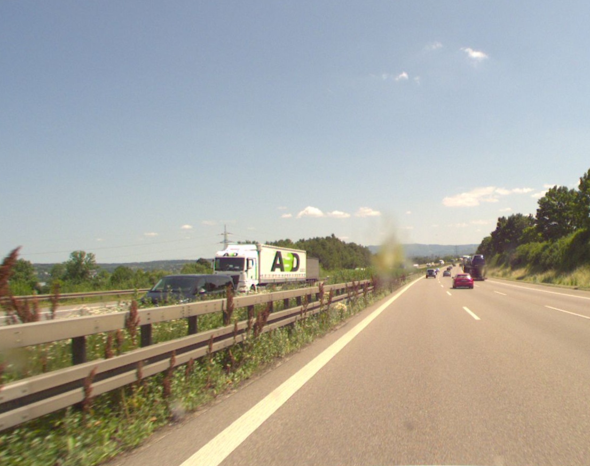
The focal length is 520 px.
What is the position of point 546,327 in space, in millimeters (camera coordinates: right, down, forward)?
(6899, 2548, 12927)

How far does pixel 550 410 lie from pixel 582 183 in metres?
63.6

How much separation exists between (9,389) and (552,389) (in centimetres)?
565

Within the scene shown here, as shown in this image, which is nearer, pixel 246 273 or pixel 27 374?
pixel 27 374

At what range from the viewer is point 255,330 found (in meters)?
8.60

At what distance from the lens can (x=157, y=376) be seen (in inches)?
261

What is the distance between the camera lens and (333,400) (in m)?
6.28

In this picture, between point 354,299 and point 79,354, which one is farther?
point 354,299

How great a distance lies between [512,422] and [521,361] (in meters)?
3.69

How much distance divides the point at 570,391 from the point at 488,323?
8.79 m

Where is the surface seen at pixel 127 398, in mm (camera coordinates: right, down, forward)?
(-1708, 1775, 6033)

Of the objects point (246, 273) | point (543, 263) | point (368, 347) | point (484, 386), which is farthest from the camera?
point (543, 263)

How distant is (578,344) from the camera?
9722 millimetres

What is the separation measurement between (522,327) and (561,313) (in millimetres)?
5375

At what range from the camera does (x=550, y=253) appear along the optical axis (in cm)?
7034

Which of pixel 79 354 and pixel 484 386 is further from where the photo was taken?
pixel 484 386

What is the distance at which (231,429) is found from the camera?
17.5ft

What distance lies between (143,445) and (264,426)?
1.08 metres

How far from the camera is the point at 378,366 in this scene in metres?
8.37

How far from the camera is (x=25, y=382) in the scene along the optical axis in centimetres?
486

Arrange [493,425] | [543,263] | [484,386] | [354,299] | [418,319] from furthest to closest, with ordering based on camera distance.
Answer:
[543,263]
[354,299]
[418,319]
[484,386]
[493,425]

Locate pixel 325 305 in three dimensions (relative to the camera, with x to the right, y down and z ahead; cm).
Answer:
(95, 196, 1423)

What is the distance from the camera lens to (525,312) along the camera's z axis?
18.3 metres
